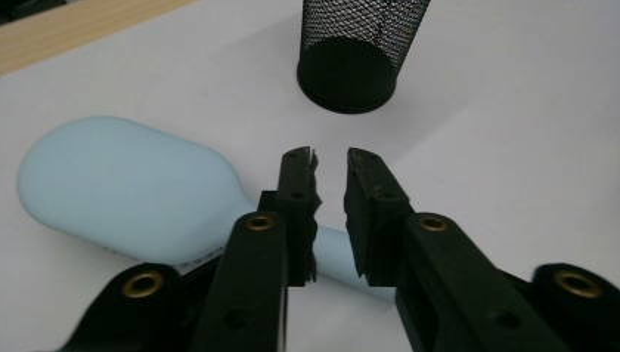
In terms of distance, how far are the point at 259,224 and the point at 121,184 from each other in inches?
5.10

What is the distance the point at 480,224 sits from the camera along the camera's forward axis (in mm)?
213

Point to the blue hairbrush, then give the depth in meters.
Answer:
(121, 191), 0.165 meters

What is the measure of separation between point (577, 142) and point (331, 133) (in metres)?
0.196

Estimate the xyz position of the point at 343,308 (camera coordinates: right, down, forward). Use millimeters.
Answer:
(19, 75, 182)

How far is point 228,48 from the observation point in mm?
280

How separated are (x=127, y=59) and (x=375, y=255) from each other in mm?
276

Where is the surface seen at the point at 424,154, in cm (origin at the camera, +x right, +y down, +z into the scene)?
(8.5, -1.6, 23.7)

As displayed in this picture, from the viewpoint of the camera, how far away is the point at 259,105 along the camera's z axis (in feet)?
0.821

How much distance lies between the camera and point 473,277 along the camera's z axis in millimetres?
59

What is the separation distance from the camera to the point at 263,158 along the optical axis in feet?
0.745

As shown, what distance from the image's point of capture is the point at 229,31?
0.952 ft

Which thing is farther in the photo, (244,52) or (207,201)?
(244,52)

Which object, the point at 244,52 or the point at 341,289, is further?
the point at 244,52

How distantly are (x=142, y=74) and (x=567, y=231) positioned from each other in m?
0.335

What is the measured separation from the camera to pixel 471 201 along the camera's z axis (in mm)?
221

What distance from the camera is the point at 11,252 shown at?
0.185 m

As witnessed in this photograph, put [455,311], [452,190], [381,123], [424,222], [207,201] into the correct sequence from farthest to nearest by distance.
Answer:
[381,123]
[452,190]
[207,201]
[424,222]
[455,311]
